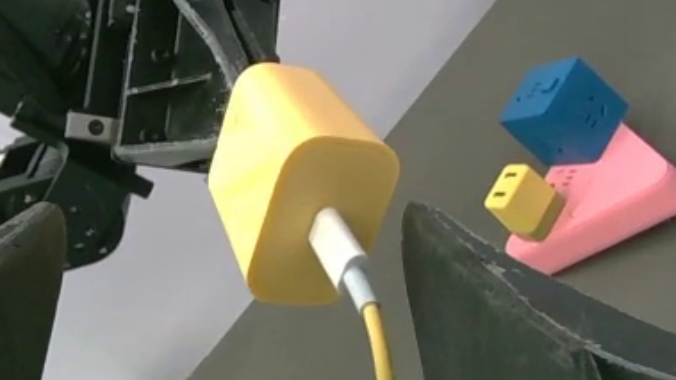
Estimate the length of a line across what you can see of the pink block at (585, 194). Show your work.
Real size ~ 7.0 cm
Edge pixels: (568, 166), (615, 244)
Size in pixels = sqrt((615 - 568)**2 + (244 - 166)**2) = 91 px
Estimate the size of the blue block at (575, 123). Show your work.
Real size ~ 8.2 cm
Edge pixels: (524, 76), (603, 150)
Size in pixels = sqrt((603 - 524)**2 + (150 - 76)**2) = 108 px
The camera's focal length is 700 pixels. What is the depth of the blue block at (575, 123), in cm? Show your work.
Distance from the camera = focal length * real size / size in pixels = 700 * 8.2 / 108 = 53.1 cm
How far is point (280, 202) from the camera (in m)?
0.143
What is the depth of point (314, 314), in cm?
71.5
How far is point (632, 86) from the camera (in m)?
0.609
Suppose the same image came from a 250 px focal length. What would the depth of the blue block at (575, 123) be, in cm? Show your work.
Distance from the camera = focal length * real size / size in pixels = 250 * 8.2 / 108 = 19.0 cm
